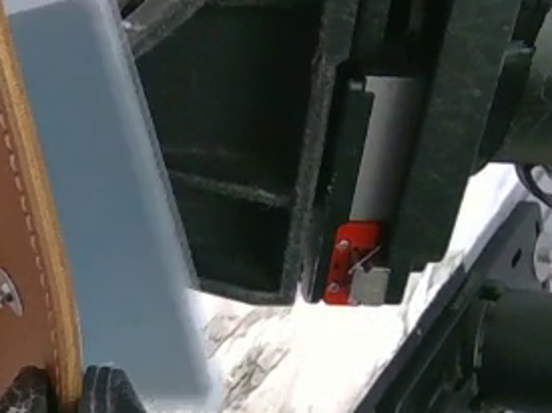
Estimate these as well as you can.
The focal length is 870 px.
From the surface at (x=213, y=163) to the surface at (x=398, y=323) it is 9.9 inches.
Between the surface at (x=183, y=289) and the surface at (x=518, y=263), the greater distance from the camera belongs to the surface at (x=518, y=263).
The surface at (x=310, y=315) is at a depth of 13.4 inches.
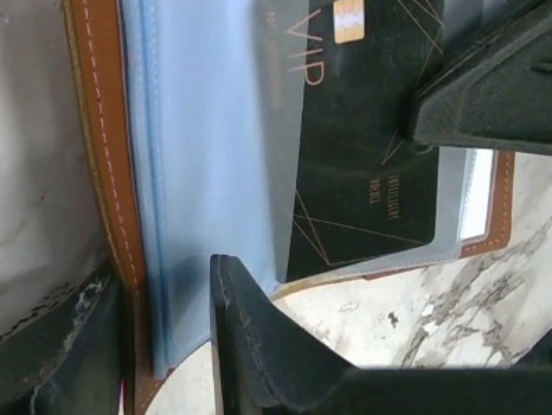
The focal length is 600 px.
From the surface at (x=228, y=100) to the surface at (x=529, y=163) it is 8.3 inches.
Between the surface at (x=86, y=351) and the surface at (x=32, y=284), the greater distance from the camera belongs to the surface at (x=32, y=284).
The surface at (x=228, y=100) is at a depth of 5.5 inches.
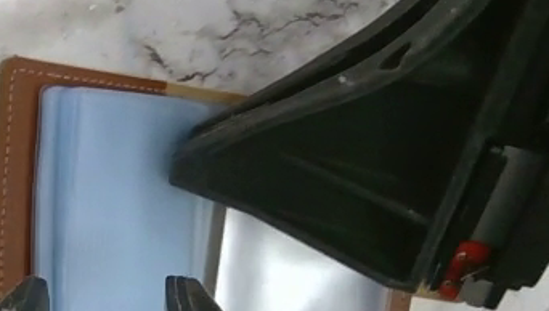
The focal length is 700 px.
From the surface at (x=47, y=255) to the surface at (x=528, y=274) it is 5.1 inches.
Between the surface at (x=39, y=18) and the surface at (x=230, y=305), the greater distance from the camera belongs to the surface at (x=230, y=305).
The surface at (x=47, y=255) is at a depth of 7.9 inches.
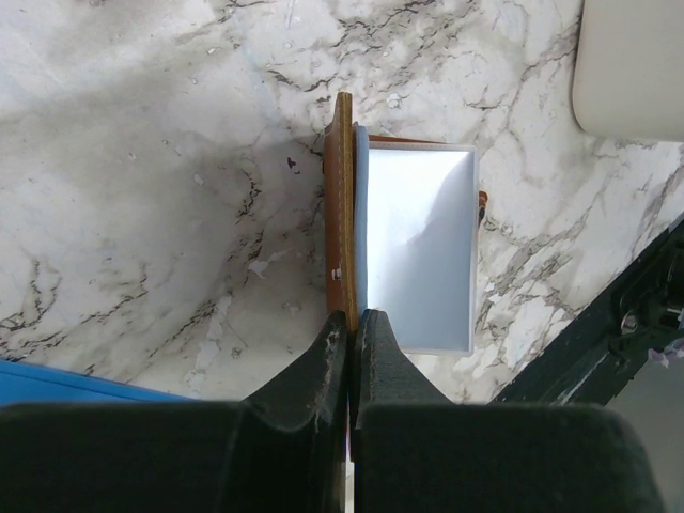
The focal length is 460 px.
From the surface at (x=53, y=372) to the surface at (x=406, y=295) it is 5.2 inches.
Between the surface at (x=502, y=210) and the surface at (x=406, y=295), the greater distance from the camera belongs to the surface at (x=502, y=210).
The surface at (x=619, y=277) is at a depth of 15.1 inches.
